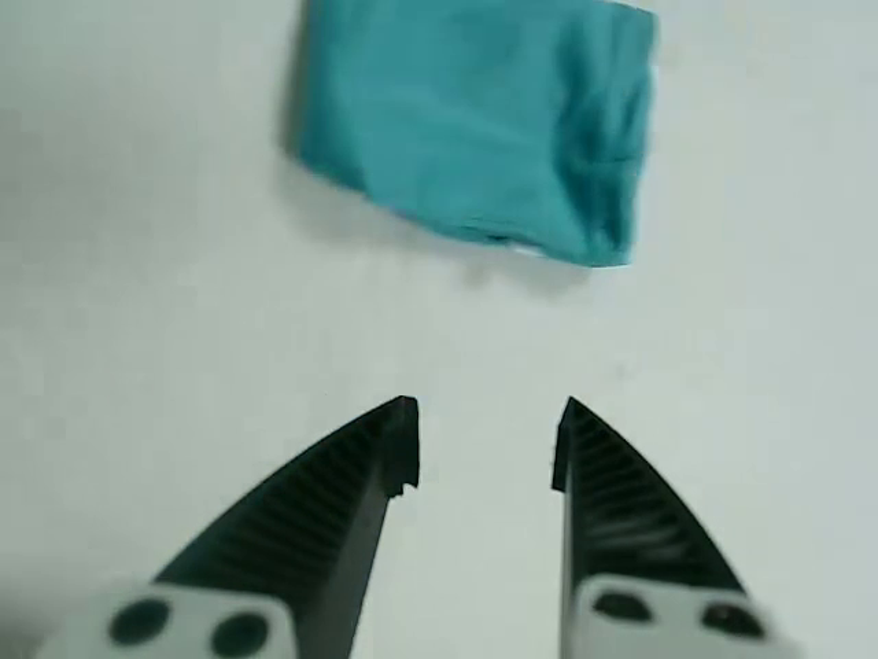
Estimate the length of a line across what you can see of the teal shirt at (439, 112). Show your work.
Physical size ≈ 16.9 cm
Endpoints: (291, 92), (646, 140)
Size in pixels = sqrt((646 - 291)^2 + (140 - 92)^2) = 358 px
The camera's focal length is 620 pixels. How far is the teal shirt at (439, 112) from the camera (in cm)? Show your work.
Distance from the camera = focal length * physical size / size in pixels = 620 * 16.9 / 358 = 29.3 cm
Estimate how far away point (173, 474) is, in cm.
28.2
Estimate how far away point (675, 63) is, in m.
0.342
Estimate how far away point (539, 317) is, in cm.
32.4
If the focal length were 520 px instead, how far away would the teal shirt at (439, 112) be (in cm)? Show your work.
Distance from the camera = focal length * physical size / size in pixels = 520 * 16.9 / 358 = 24.5 cm
